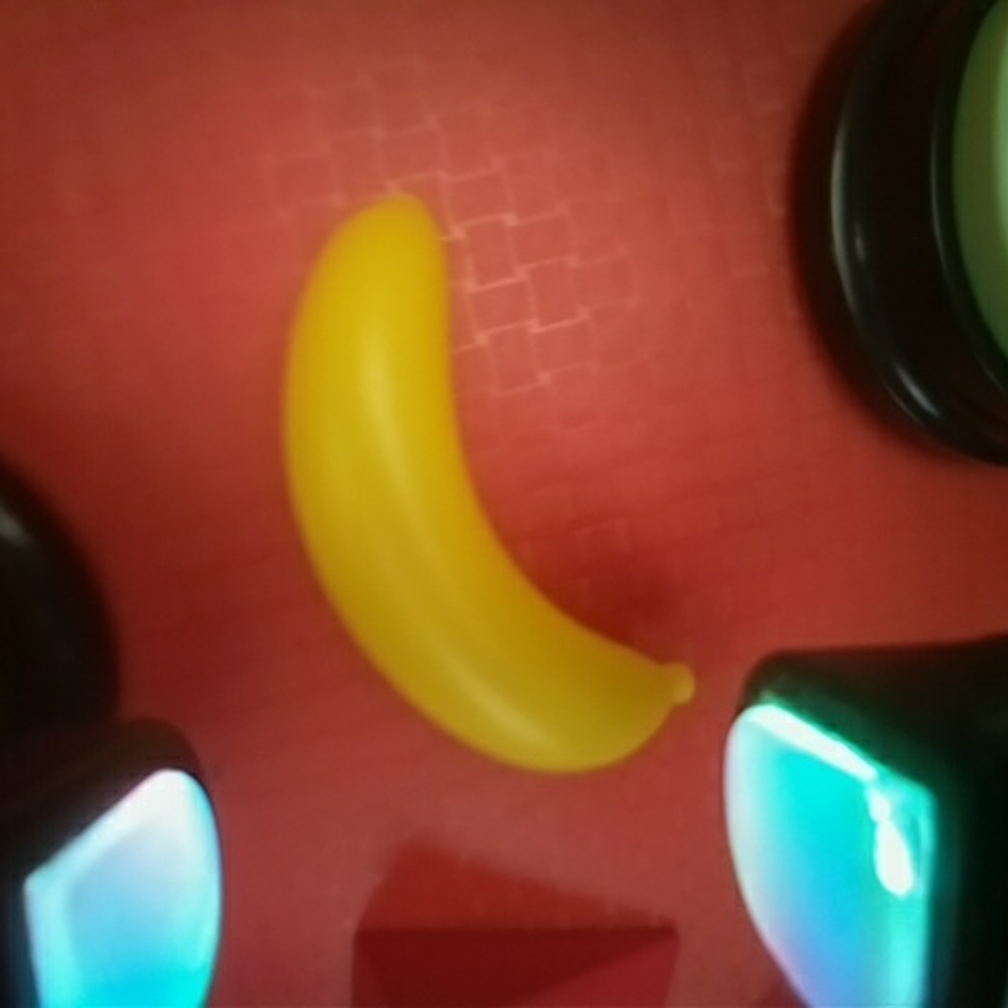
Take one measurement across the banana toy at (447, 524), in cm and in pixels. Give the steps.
Real size: about 8.1 cm
Opposite edges: (309, 280), (587, 772)
Size in pixels = sqrt((587 - 309)^2 + (772 - 280)^2) = 565 px
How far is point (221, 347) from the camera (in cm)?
10.7
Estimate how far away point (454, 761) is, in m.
0.126
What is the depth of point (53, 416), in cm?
10.5
